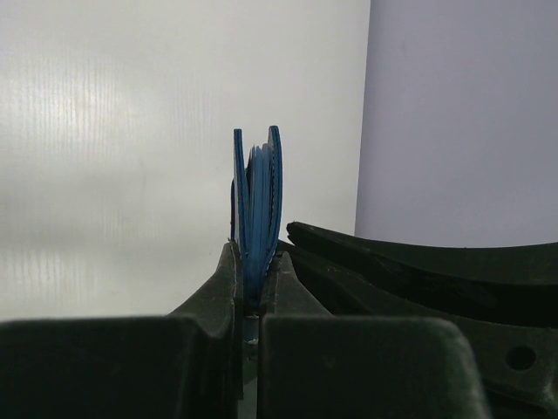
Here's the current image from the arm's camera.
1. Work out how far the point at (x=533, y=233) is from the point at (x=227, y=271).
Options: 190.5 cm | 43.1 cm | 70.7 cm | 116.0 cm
70.7 cm
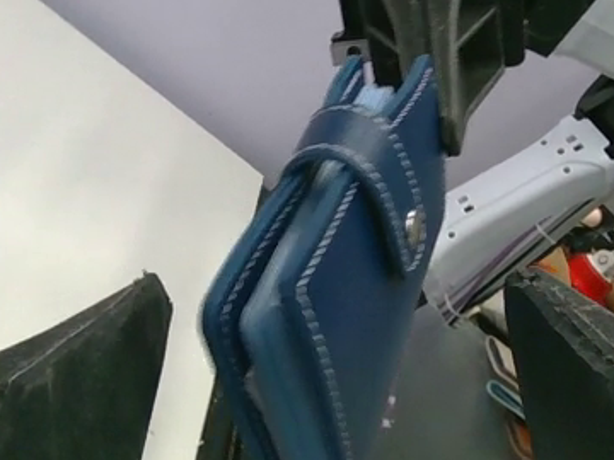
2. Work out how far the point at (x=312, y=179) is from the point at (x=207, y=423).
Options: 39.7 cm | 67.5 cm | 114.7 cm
39.7 cm
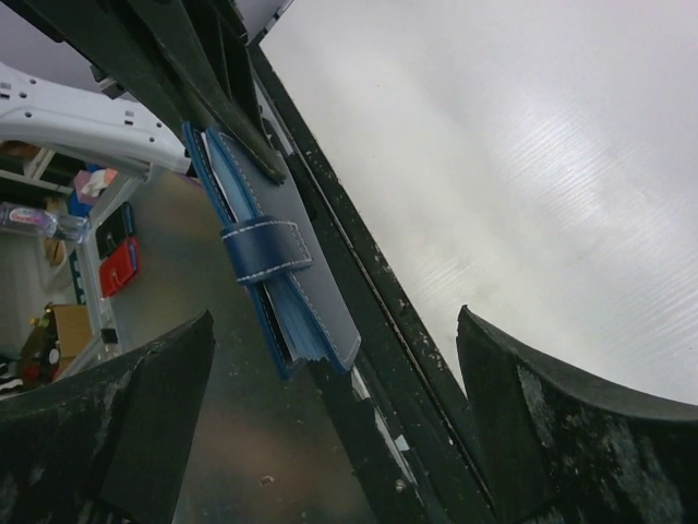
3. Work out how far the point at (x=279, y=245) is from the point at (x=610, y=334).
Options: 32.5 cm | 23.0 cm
32.5 cm
